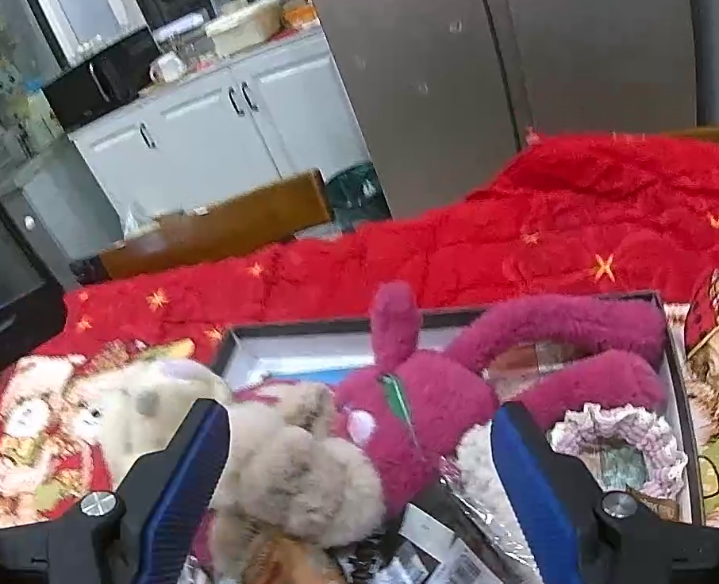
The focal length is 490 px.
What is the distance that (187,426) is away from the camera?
0.334ft

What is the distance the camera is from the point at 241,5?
1546 mm

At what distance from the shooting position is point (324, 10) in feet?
3.29

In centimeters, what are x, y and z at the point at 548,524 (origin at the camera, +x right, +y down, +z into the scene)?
(3.5, 4.4, 7.9)

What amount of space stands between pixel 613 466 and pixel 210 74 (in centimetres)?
173.1

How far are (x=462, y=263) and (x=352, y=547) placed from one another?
0.25 m

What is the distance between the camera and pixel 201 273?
1.736ft

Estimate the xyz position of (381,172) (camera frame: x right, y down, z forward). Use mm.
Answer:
(59, -322, 1292)

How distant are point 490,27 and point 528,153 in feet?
2.39

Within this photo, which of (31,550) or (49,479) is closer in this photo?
(31,550)

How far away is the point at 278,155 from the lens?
176.1cm

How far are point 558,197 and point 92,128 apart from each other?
1974 mm

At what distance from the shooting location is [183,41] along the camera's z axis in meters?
1.73

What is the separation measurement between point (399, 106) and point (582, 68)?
0.47m

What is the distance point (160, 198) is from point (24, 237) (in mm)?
634

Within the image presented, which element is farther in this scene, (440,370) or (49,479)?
(49,479)

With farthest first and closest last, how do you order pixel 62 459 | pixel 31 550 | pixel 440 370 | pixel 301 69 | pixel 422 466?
pixel 301 69 → pixel 62 459 → pixel 440 370 → pixel 422 466 → pixel 31 550

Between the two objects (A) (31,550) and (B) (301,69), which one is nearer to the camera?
(A) (31,550)

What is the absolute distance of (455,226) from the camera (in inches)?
17.25

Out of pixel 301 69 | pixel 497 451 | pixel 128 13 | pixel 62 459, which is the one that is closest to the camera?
pixel 497 451

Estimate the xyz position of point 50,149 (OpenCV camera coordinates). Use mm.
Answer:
(-1469, -664, 1909)

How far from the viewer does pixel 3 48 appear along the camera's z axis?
1538 mm

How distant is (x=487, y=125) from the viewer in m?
1.14
